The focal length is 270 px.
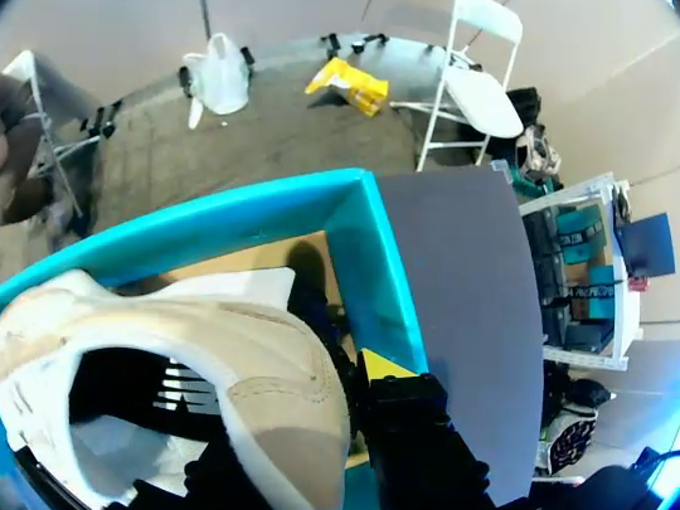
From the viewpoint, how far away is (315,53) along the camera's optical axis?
3.895 ft

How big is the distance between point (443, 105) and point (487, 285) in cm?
123.7

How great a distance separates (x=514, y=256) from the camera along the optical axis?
34.4 cm

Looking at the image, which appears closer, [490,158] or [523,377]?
[523,377]

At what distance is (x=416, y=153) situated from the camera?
124.0 centimetres

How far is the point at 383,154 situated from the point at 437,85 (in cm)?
77.6

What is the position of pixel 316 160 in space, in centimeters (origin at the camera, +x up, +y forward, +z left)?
(41.7, 111.8, 10.2)

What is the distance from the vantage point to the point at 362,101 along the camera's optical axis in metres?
1.12

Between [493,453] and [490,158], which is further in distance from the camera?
[490,158]

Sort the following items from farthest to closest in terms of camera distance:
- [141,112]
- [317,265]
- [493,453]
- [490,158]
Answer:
[490,158] → [141,112] → [493,453] → [317,265]

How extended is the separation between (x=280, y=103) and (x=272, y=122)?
0.12 meters

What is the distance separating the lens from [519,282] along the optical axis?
0.34 m

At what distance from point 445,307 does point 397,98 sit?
1384mm

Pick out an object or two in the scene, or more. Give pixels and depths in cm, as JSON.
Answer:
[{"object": "box", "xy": [358, 239], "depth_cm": 17.9}]

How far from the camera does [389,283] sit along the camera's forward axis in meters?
0.15

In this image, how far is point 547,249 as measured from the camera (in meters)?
0.98

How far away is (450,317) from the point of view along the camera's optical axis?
0.31 metres

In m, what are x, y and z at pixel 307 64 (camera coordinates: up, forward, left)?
(1.035, 1.169, 0.172)
